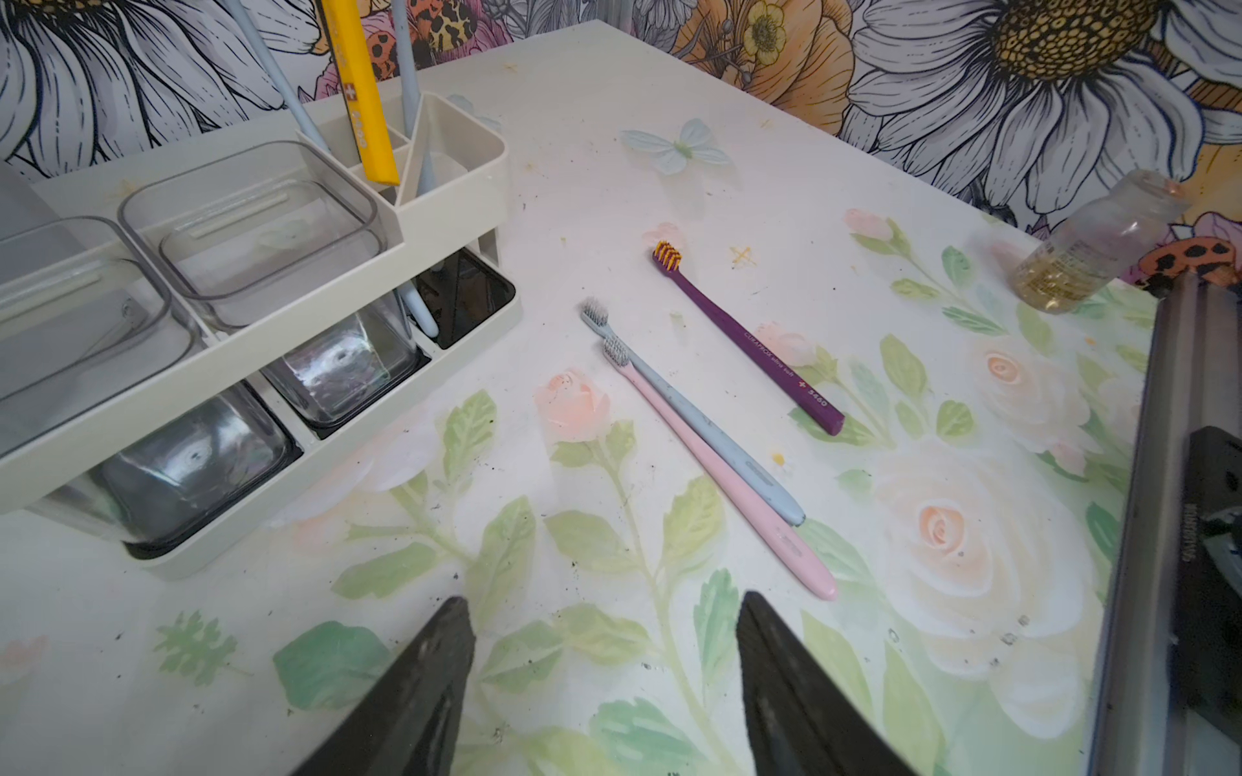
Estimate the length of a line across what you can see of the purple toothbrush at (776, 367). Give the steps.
Actual size ≈ 17.6 cm
Edge pixels: (657, 254), (842, 430)
Apparent size = √((842 − 657)² + (430 − 254)²) = 255 px
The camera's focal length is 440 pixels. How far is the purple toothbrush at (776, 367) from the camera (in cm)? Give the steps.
Depth = focal length × actual size ÷ apparent size = 440 × 17.6 ÷ 255 = 30.4 cm
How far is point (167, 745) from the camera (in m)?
0.170
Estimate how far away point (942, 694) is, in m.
0.205
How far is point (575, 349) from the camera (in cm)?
29.8
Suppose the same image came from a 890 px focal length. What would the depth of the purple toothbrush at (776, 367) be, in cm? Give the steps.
Depth = focal length × actual size ÷ apparent size = 890 × 17.6 ÷ 255 = 61.4 cm
